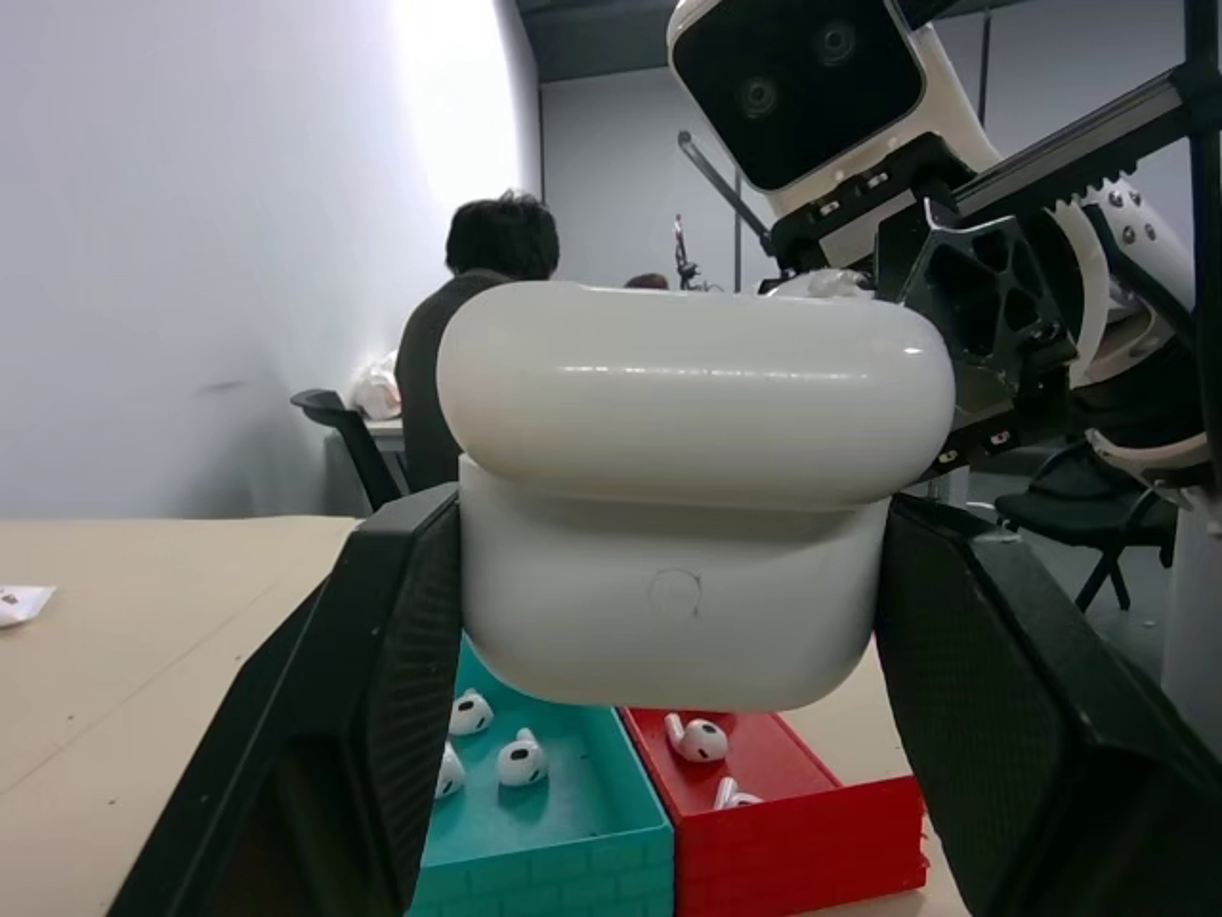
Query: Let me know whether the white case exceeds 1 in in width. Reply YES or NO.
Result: YES
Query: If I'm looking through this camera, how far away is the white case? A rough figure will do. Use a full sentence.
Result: Looking through the camera, the white case is about 3 in away.
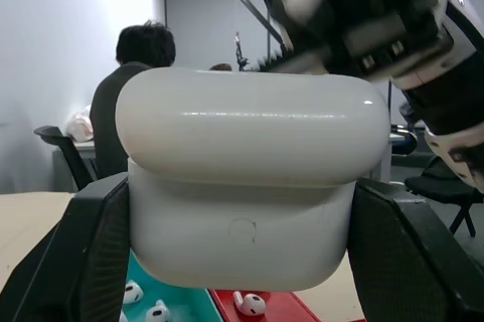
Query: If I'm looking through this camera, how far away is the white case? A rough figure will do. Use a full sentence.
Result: Looking through the camera, the white case is about 3 in away.
